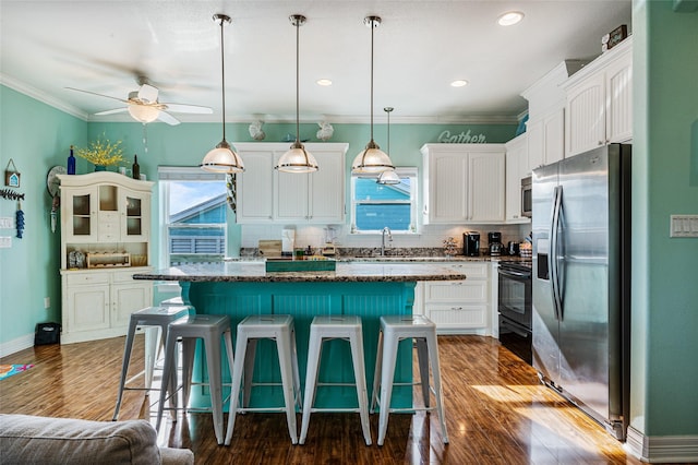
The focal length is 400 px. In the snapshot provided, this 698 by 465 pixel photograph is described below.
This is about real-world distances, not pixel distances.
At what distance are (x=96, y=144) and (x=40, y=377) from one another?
10.3 ft

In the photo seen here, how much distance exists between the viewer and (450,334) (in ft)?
16.2

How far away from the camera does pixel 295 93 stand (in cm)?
455

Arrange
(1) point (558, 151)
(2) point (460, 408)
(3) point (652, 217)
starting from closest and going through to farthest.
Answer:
(3) point (652, 217) < (2) point (460, 408) < (1) point (558, 151)

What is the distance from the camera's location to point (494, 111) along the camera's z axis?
17.4 feet

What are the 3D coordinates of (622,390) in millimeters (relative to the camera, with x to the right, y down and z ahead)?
(1633, 942, 2418)

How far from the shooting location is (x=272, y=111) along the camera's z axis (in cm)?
524

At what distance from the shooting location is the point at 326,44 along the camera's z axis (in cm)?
333

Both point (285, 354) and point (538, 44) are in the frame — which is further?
point (538, 44)

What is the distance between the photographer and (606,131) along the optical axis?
2.98 meters

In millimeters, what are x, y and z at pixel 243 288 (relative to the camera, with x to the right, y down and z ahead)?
(-702, 375, 2699)

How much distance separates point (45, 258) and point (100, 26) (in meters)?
2.88

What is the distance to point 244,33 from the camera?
3139 mm

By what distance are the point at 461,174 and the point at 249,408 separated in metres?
3.78

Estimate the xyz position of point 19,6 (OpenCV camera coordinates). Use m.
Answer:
(-2.26, -1.55, 2.77)

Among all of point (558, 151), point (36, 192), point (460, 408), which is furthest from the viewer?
point (36, 192)

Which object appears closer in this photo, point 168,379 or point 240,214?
point 168,379

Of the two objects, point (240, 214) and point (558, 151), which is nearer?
point (558, 151)

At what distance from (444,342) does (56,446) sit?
4.34m

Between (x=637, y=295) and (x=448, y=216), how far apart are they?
2990 mm

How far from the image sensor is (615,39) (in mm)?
2906

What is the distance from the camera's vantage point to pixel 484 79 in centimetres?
412

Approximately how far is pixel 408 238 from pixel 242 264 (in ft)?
9.11
